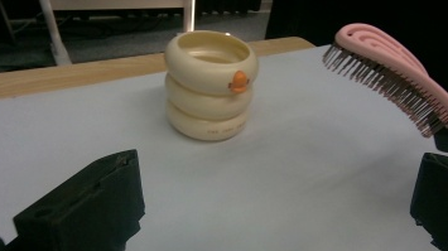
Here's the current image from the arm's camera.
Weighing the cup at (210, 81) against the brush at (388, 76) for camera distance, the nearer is the brush.
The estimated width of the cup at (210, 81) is 9.4 centimetres.
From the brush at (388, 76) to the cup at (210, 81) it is 15.8 centimetres.
